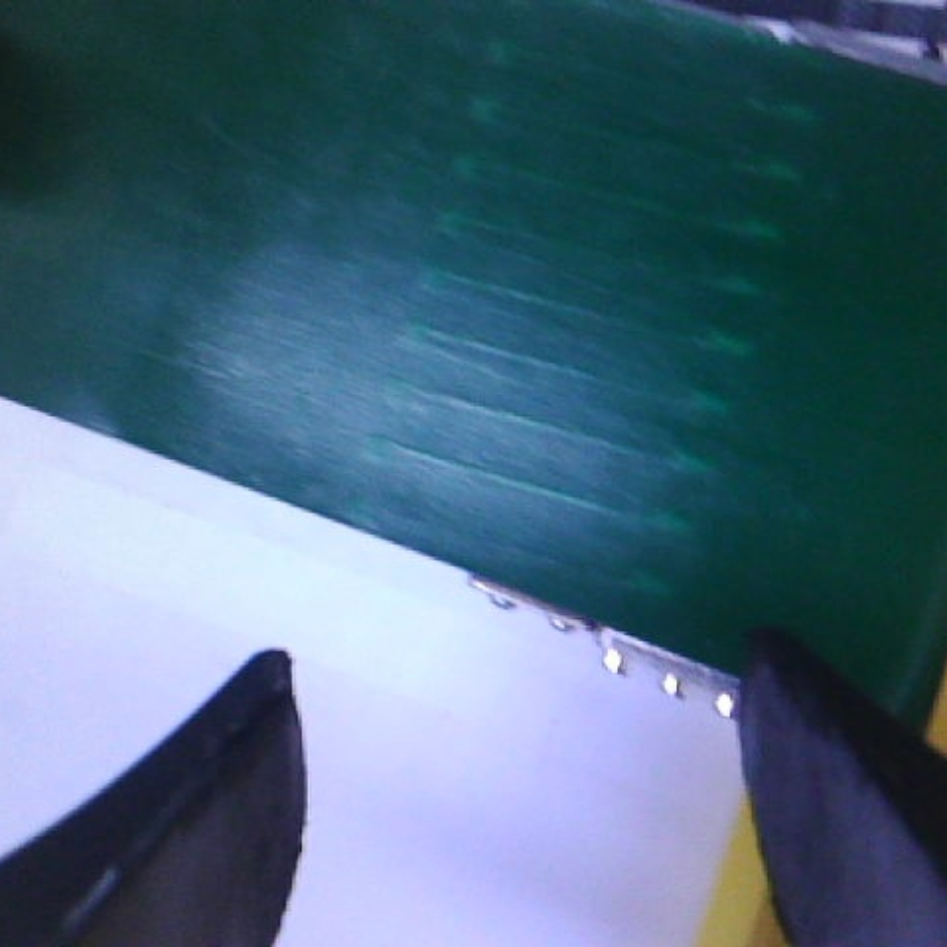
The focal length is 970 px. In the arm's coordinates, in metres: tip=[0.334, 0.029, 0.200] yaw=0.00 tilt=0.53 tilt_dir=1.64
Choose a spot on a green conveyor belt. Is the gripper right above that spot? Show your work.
Green conveyor belt: at (632, 306)
Where the gripper would land: (556, 658)
Error right in the image: about 0.022 m
Error up in the image: about 0.087 m
Image right, in the arm's axes = (cos(yaw), sin(yaw)) = (cos(0.00), sin(0.00)) = (1.000, 0.000)
Image up, in the arm's axes = (-sin(yaw), cos(yaw)) = (0.000, 1.000)
Move = error right * image right + error up * image up = 0.022 * (1.000, 0.000) + 0.087 * (0.000, 1.000) = (0.022, 0.087) m
New position = tip + move = (0.334, 0.029) + (0.022, 0.087) = (0.356, 0.116) m
Distance to move = sqrt(0.022^2 + 0.087^2) = 0.090 m
Lined up (within 0.02 m)? 0.090 >= 0.02, so no
